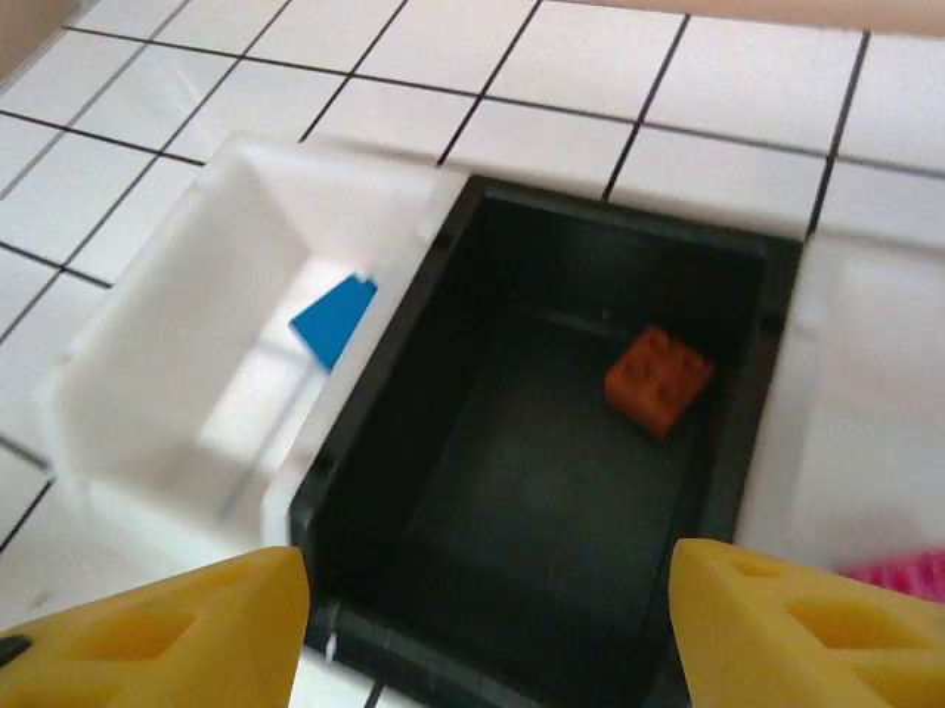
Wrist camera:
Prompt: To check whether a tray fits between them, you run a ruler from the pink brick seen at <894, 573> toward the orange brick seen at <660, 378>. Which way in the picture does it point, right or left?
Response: left

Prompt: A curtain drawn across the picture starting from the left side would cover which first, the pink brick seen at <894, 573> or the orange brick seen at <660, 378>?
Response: the orange brick

